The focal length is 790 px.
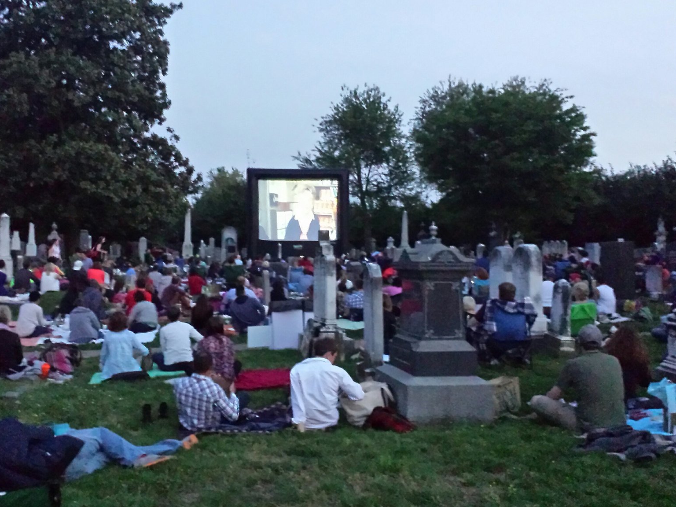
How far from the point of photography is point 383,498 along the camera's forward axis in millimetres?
5559

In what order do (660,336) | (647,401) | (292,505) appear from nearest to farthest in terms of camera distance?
(292,505), (647,401), (660,336)

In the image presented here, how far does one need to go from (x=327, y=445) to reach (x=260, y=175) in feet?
75.9

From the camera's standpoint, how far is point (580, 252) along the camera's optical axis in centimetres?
2496

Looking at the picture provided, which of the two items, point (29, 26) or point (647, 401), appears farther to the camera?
point (29, 26)

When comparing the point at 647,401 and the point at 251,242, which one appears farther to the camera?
the point at 251,242

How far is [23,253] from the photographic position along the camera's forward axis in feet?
94.6

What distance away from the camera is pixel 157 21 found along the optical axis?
31.5 metres

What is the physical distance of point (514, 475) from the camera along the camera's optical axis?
240 inches

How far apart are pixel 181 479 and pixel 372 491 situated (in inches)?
57.2

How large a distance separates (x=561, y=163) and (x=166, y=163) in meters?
19.5

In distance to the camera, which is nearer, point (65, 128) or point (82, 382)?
point (82, 382)

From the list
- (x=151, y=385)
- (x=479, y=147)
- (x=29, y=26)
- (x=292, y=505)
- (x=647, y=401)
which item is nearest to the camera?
(x=292, y=505)

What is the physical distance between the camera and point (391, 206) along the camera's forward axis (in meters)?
51.3

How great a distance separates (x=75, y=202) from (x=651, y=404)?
2425cm

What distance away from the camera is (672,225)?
138 ft

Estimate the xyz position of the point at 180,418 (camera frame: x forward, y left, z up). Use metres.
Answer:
(7.42, 1.49, -1.56)

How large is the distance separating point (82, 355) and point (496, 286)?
7.44 metres

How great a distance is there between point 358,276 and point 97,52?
15596 mm

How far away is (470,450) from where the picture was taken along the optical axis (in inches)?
264

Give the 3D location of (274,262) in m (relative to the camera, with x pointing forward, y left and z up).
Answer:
(24.79, 1.99, -0.28)

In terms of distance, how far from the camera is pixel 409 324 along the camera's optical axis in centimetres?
850

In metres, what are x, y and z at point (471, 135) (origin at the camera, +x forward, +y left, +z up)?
(40.70, -6.83, 6.02)
